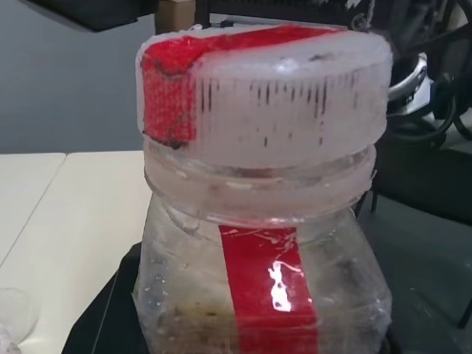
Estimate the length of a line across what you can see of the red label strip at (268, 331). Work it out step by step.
True size ≈ 1.2 cm
Opposite edges: (238, 335), (316, 325)
Size in pixels = √((316 − 238)² + (335 − 325)²) = 79 px
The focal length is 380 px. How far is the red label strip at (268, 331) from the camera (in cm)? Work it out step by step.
Distance = focal length × true size / size in pixels = 380 × 1.2 / 79 = 5.8 cm
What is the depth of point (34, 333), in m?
0.32
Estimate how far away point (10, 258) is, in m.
0.41
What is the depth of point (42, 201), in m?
0.50
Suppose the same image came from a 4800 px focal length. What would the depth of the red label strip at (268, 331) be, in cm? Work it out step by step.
Distance = focal length × true size / size in pixels = 4800 × 1.2 / 79 = 72.9 cm
